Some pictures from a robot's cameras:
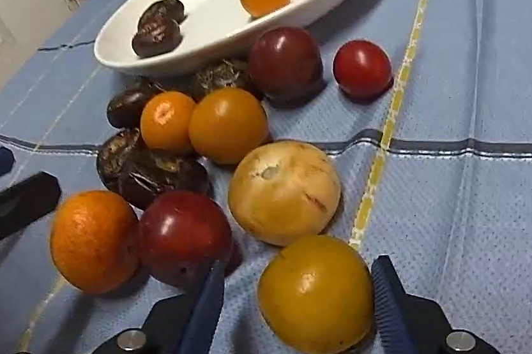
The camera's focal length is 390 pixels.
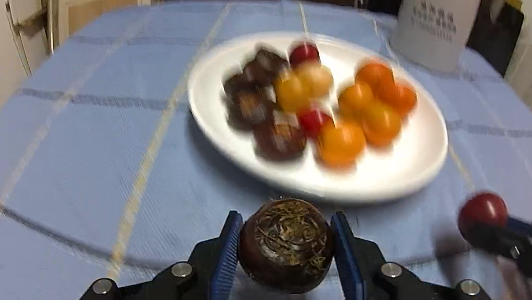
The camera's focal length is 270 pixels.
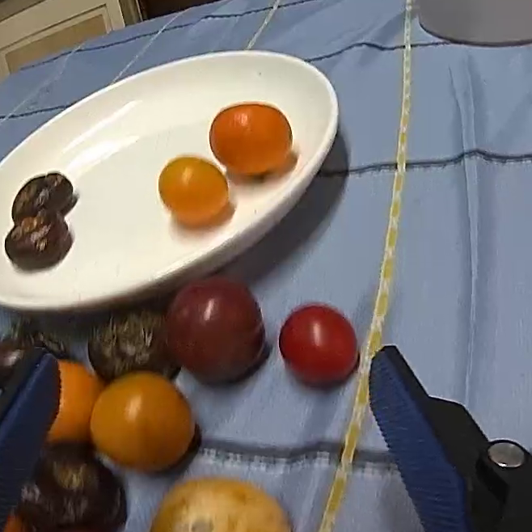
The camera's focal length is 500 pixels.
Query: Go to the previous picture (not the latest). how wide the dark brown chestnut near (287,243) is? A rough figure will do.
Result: Approximately 4 cm.
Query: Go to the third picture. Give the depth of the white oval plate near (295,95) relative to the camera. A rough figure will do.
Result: Approximately 32 cm.
